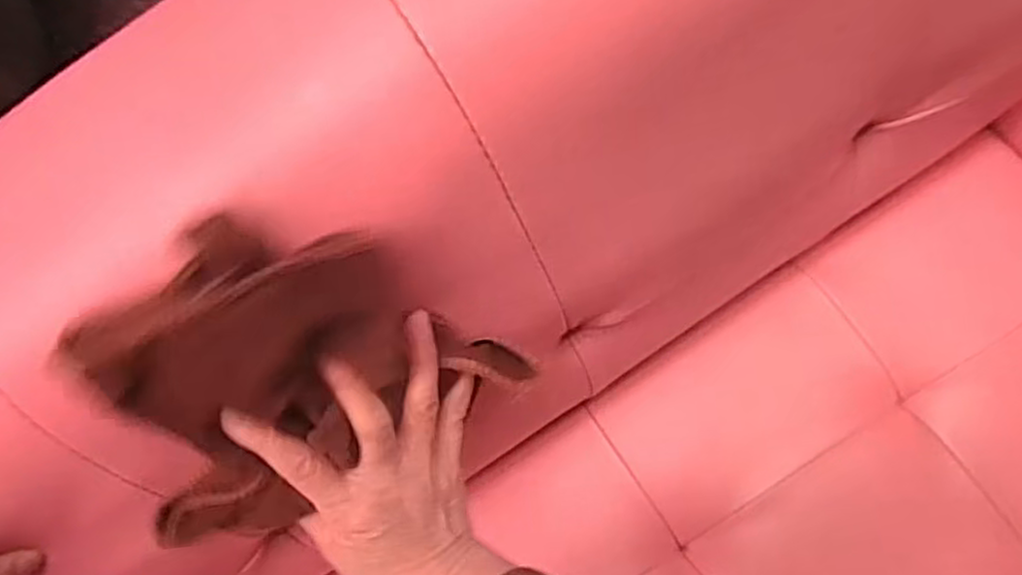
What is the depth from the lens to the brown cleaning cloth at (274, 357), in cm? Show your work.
Edge pixels: (159, 545), (489, 339)
Real size across the line of sight ≈ 17.2 cm
Size in pixels = sqrt((489 - 159)^2 + (545 - 339)^2) = 389 px
Focal length ≈ 750 px
Distance from the camera = focal length * real size / size in pixels = 750 * 17.2 / 389 = 33.2 cm
